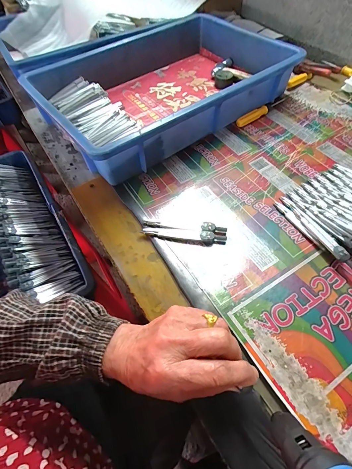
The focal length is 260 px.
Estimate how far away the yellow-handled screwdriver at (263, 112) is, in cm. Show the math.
Edge pixels: (235, 125), (285, 97)
Real span across the view ≈ 10.6 cm
Span in the image = √((285 − 235)² + (125 − 97)²) = 57 px
Distance from the camera = focal length × real span ÷ span in the image = 260 × 10.6 ÷ 57 = 48.4 cm
